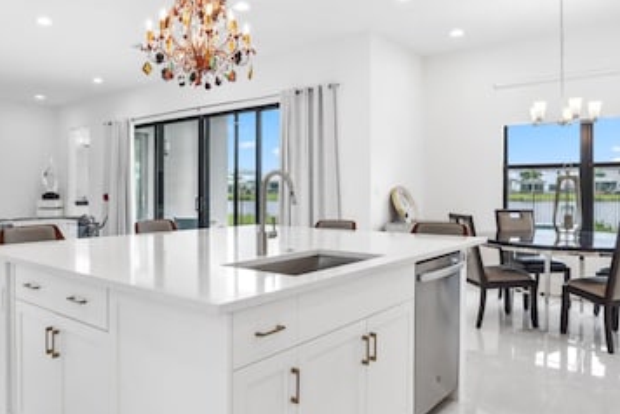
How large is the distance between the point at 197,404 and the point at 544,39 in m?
5.91

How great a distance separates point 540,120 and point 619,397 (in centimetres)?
281

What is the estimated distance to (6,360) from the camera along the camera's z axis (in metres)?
2.30

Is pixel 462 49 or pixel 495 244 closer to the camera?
pixel 495 244

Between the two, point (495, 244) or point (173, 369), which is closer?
point (173, 369)

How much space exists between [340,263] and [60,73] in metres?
6.46

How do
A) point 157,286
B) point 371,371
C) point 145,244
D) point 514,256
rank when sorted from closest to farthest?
point 157,286
point 371,371
point 145,244
point 514,256

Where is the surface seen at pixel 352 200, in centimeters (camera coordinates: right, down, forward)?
(46, -8, 588)

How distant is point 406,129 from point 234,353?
5.35 meters

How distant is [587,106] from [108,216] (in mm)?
7232

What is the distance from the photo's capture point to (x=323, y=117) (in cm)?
595

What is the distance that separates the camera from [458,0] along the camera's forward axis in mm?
4817

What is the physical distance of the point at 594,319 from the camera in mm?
4929

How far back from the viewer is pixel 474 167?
6.57 m

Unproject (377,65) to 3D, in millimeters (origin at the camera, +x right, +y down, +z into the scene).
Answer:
(735, -1602, 5801)

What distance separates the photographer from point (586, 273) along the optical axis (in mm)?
6037

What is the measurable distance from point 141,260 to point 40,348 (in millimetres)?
588

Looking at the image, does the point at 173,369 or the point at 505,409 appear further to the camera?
the point at 505,409

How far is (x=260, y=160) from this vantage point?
702 centimetres

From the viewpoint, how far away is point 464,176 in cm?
663

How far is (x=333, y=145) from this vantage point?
19.4 feet

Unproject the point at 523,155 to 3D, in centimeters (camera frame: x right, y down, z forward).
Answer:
(248, -62, 633)

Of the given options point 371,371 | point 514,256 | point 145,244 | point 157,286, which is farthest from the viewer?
point 514,256
